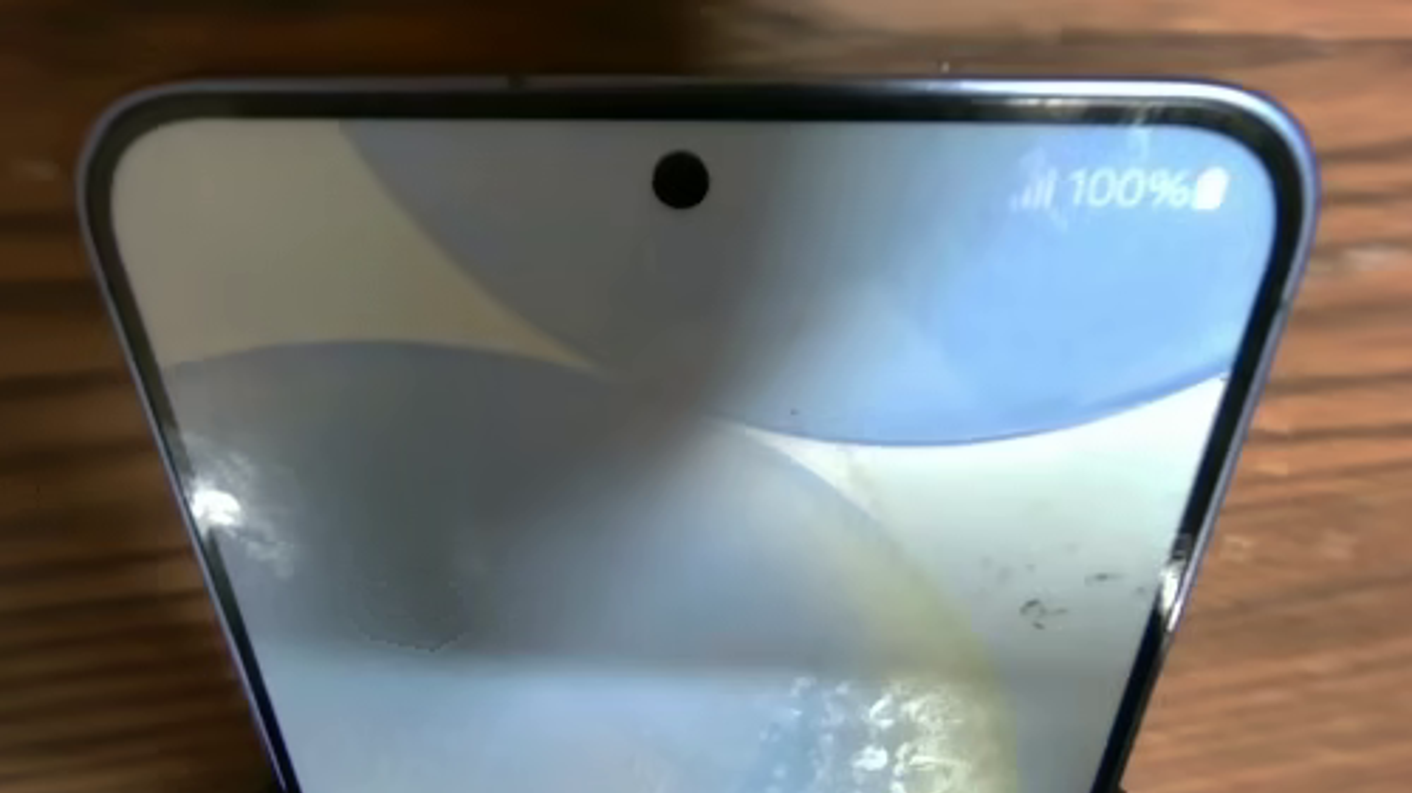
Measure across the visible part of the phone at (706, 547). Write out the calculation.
True span ≈ 7.4 cm
Edges: (199, 547), (1198, 547)
Apparent span = 1198 − 199 = 999 px
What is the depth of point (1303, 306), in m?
0.084
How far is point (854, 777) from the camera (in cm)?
8.0
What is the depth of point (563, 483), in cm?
6.5
